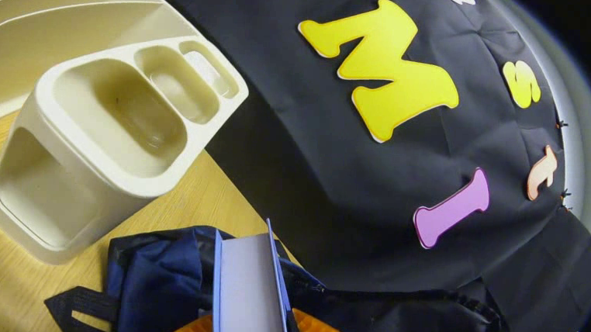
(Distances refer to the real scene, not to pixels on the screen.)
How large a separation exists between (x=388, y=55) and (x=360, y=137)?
0.773ft

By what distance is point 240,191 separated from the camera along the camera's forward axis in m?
0.557

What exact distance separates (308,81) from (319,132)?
12.3cm

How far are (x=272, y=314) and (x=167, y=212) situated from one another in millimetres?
259

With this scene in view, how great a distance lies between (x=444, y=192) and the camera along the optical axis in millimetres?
554

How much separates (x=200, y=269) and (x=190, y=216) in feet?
0.523

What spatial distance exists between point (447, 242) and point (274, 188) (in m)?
0.502

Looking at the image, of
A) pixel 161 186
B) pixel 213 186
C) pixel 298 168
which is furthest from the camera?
pixel 298 168

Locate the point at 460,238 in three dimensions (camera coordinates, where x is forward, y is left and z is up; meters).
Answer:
(0.555, -0.478, -0.196)

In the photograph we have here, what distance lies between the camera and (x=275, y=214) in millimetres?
583

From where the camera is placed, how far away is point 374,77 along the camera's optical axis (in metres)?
0.493

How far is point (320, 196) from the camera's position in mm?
555

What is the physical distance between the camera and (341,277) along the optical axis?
2.029 ft

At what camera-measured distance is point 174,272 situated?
7.28 inches

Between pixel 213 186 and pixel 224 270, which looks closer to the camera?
pixel 224 270

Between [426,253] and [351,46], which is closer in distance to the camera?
[351,46]

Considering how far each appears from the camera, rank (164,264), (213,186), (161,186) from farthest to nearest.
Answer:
1. (213,186)
2. (164,264)
3. (161,186)

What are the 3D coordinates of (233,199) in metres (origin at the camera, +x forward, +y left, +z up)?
(0.511, 0.132, -0.081)

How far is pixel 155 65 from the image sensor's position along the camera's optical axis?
0.178 meters

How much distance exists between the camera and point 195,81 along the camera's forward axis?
198mm

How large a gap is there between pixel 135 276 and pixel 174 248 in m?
0.051

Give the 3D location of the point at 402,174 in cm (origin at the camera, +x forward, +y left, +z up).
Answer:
(55.2, -25.8, -1.3)
